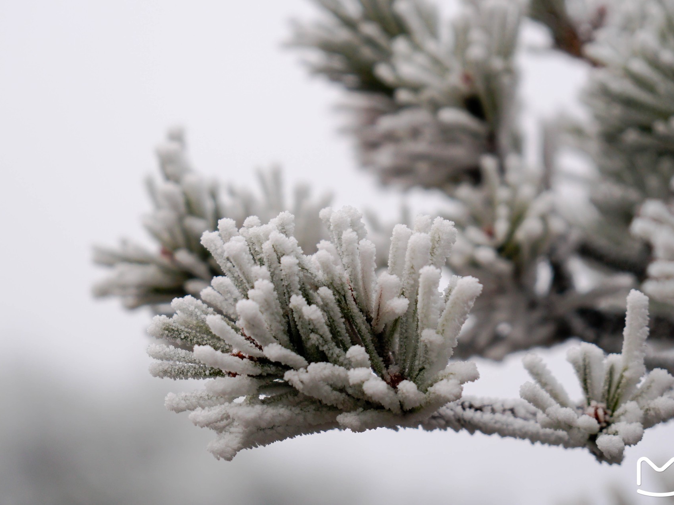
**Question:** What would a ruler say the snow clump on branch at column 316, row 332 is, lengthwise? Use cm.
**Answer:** About 12.0 cm

